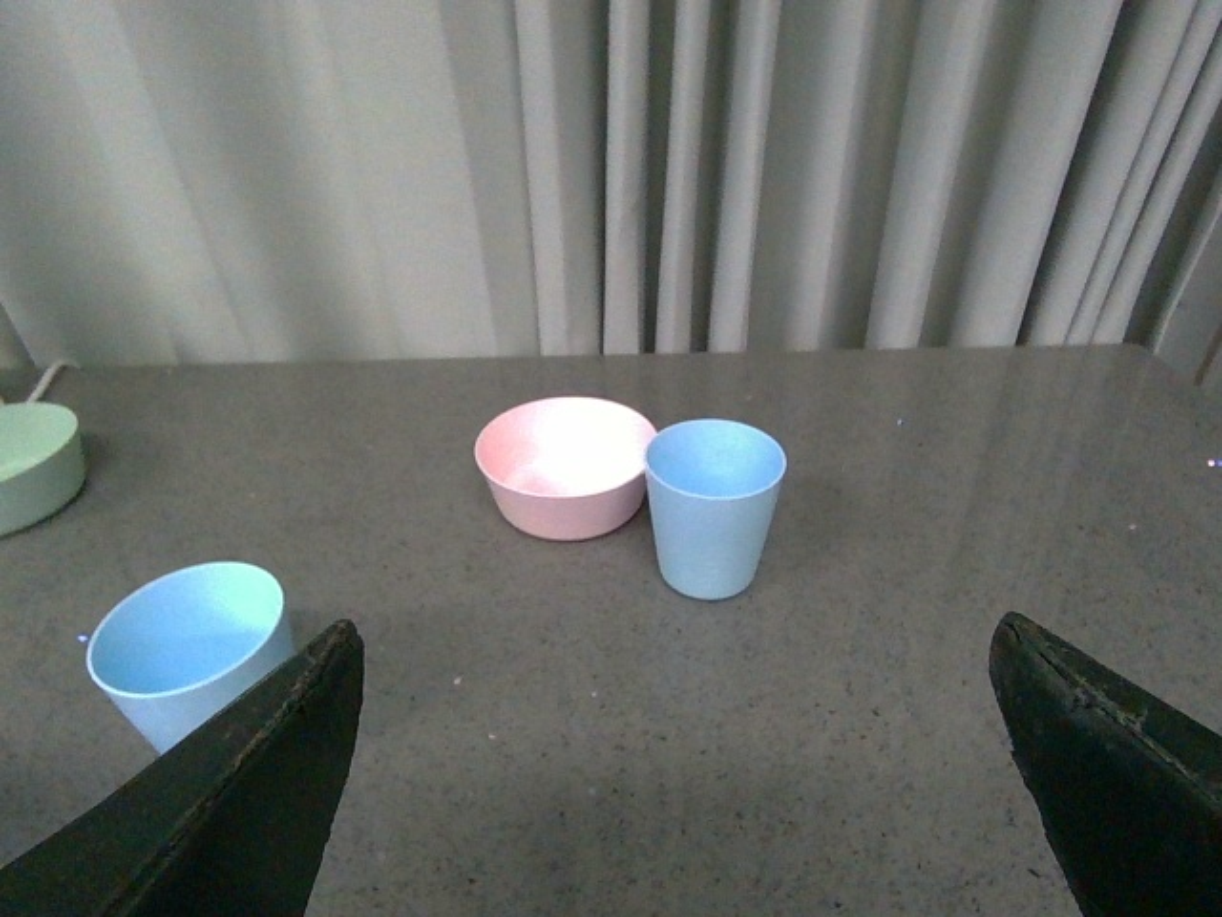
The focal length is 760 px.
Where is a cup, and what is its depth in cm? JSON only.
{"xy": [715, 472], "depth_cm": 45.8}
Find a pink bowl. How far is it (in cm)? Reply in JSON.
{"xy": [562, 459], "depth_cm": 55.1}
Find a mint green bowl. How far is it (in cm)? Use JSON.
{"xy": [41, 434], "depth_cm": 56.1}
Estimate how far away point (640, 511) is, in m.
0.512
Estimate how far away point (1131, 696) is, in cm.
8.0
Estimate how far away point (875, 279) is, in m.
0.708
